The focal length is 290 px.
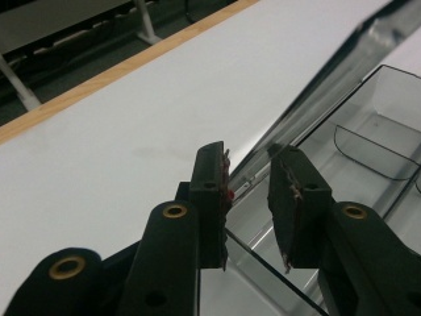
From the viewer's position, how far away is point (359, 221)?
2.58 inches

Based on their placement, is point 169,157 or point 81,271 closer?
point 81,271

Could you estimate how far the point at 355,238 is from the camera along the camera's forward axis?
0.197ft

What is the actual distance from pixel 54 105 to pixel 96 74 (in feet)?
4.78

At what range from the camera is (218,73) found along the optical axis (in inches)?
12.71

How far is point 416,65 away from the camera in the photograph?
0.28m

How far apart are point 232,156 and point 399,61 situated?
214 mm

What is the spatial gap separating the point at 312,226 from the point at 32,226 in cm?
21.8

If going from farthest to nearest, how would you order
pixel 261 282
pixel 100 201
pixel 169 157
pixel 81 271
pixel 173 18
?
pixel 173 18, pixel 169 157, pixel 100 201, pixel 261 282, pixel 81 271

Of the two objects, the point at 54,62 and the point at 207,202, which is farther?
the point at 54,62

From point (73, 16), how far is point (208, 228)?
1869 mm

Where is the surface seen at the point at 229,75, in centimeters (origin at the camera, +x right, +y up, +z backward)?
(2.1, 9.1, -31.6)

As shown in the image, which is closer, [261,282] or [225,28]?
[261,282]

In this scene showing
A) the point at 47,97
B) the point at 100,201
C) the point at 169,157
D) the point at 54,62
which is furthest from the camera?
the point at 54,62

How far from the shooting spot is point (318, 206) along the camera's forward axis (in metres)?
0.07

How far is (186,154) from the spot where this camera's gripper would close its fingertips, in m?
0.14

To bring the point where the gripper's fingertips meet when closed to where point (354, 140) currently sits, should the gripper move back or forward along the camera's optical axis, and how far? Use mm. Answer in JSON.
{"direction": "forward", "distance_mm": 89}

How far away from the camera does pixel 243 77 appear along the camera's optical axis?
1.020 feet

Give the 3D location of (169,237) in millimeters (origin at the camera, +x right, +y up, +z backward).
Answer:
(-9, -18, -64)

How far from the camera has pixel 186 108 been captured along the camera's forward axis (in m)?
0.29

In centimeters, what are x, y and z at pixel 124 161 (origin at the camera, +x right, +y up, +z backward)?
(-7.5, -0.3, -25.1)

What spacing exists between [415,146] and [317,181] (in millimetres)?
188

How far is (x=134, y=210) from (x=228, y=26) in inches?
11.73

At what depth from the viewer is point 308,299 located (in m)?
0.12

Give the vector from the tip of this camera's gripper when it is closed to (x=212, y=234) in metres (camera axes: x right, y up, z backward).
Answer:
(-0.014, -0.019, 0.032)

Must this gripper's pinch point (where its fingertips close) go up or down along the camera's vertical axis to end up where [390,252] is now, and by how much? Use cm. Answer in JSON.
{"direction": "down", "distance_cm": 1.7}

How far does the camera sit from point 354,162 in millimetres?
212
